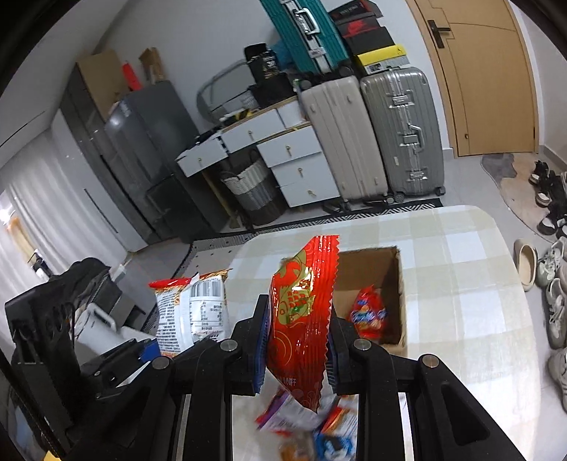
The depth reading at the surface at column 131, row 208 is 92.8 inches.
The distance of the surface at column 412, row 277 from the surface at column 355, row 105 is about 41.2 inches.
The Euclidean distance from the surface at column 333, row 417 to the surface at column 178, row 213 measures 84.2 inches.
